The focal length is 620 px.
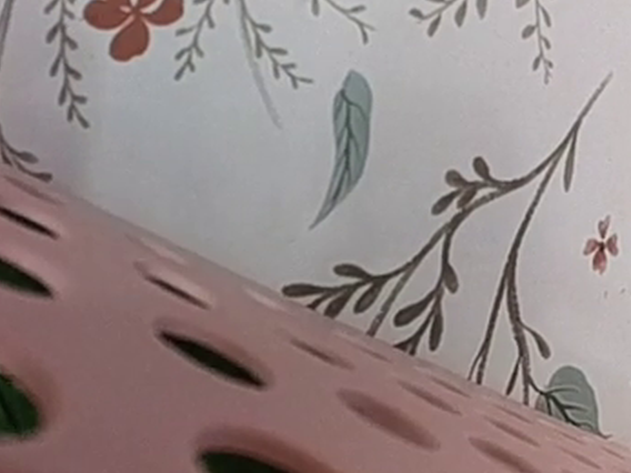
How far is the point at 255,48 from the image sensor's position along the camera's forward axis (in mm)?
87

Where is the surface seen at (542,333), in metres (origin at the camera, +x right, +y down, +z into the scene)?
(0.047, 0.020, 0.122)

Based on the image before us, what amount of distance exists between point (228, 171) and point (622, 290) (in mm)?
93

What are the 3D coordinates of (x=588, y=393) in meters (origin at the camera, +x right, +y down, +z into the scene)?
(0.064, 0.036, 0.133)

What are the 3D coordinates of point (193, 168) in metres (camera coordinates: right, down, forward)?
(-0.018, -0.010, 0.088)

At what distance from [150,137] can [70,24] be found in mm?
20

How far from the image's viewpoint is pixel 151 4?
8.0 cm

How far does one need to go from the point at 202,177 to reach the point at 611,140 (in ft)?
0.271

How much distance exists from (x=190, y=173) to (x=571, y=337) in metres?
0.088

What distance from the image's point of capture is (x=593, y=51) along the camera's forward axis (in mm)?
109

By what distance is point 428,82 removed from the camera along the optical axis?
99 mm

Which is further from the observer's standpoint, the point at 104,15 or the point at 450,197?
the point at 450,197

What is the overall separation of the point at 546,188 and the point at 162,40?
0.074 m

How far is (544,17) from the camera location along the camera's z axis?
4.08 inches

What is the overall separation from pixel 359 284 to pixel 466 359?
3.0 centimetres

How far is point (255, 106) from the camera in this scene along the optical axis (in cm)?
8.9

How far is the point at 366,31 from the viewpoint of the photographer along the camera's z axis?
9.3cm

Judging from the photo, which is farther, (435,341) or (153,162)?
(435,341)

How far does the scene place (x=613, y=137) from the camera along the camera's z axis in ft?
0.381

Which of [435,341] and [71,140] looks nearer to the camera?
[71,140]

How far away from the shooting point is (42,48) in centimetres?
7.7
